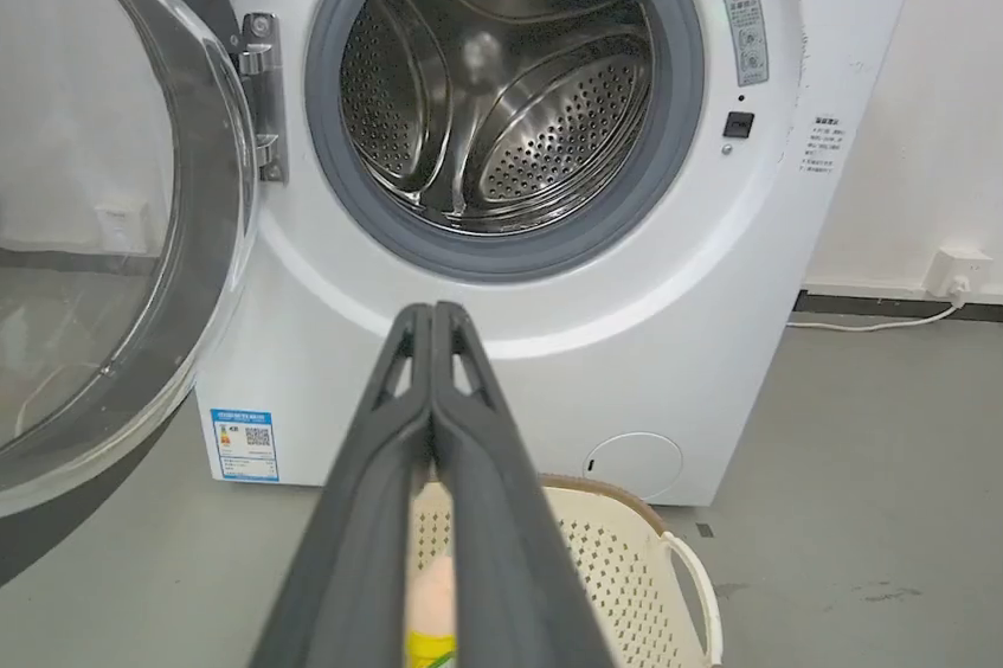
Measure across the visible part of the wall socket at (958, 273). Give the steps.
Physical span ≈ 10.4 cm
Edge pixels: (929, 270), (986, 277)
Span in pixels = sqrt((986 - 929)^2 + (277 - 270)^2) = 57 px
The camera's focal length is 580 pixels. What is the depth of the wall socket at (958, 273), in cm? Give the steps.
Distance = focal length * physical span / span in pixels = 580 * 10.4 / 57 = 105.8 cm
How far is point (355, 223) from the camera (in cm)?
55.3
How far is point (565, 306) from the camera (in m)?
0.580
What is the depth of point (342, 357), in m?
0.599
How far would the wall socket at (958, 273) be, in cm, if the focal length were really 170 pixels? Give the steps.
Distance = focal length * physical span / span in pixels = 170 * 10.4 / 57 = 31.0 cm
